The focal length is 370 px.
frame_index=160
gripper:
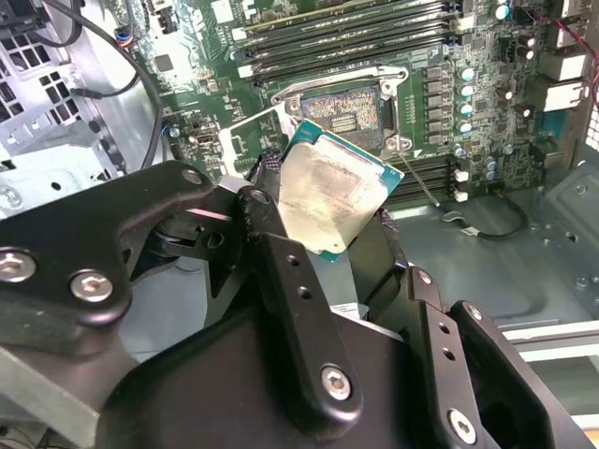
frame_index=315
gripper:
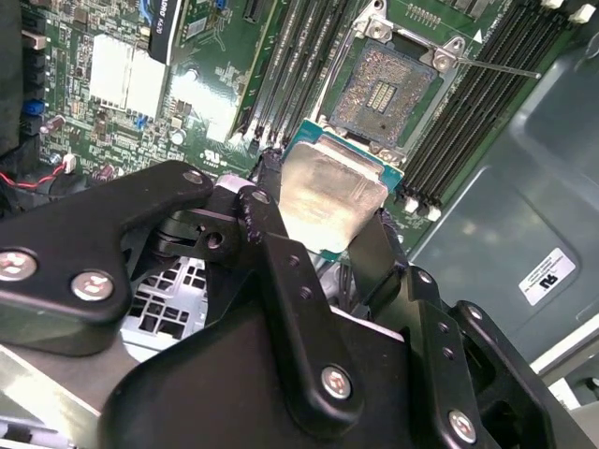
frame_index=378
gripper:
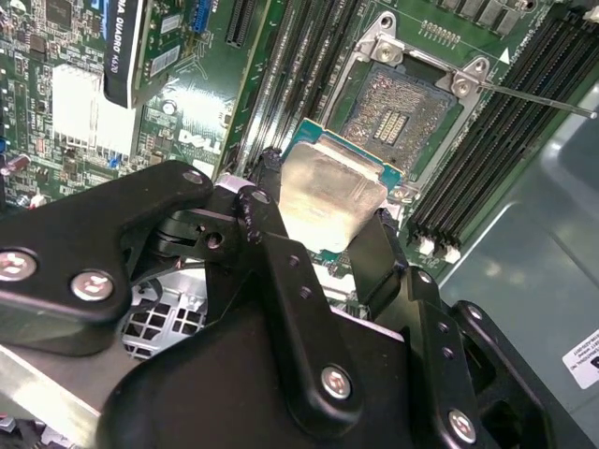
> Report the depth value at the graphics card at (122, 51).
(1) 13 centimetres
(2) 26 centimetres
1
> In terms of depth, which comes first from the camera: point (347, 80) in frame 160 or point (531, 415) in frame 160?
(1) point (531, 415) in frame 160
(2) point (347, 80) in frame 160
1
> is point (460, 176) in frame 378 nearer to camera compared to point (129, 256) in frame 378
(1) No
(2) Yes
1
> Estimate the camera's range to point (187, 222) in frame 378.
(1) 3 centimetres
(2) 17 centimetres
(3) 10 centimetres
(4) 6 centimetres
3
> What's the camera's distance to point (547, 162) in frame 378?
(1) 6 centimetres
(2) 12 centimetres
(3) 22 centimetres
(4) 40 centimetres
3
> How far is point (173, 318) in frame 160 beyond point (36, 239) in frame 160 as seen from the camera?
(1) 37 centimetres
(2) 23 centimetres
2
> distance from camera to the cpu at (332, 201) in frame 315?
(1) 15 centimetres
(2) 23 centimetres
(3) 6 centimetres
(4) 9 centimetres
1
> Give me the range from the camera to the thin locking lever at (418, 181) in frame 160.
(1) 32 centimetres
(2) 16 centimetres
1
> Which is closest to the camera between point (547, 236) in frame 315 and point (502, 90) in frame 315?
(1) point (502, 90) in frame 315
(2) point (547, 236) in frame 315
2
